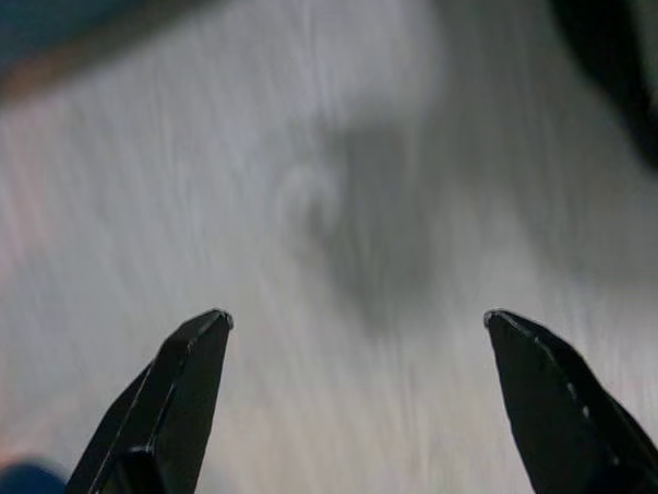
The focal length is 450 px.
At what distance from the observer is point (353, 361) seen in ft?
1.635

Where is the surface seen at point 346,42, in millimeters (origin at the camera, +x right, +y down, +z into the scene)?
(17, -195, 425)

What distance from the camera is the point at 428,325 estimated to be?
45.6 centimetres

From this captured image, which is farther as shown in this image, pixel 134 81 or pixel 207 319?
pixel 134 81

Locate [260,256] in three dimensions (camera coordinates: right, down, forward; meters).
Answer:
(-0.079, 0.011, 0.513)

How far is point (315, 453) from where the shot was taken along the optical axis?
21.44 inches

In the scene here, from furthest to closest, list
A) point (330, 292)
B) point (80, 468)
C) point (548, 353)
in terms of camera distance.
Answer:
point (330, 292) → point (548, 353) → point (80, 468)

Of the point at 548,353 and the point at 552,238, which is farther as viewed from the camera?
the point at 552,238

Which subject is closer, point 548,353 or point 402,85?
point 548,353

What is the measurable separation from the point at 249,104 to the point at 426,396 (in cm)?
36.7

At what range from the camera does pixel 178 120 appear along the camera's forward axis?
0.529m

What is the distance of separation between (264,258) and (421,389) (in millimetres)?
225

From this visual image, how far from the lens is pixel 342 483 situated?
536 mm

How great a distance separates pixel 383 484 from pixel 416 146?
1.251 feet

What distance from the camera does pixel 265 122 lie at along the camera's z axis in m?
0.478

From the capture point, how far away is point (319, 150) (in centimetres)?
45.8

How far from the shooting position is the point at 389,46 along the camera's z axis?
409mm

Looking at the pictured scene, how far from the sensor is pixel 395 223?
444mm

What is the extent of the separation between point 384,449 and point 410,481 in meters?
0.044

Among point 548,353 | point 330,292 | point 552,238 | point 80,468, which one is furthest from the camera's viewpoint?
point 330,292

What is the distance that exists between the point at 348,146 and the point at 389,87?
67 millimetres

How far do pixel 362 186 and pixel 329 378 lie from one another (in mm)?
226

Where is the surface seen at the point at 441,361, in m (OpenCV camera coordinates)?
(0.116, 0.118, 0.461)
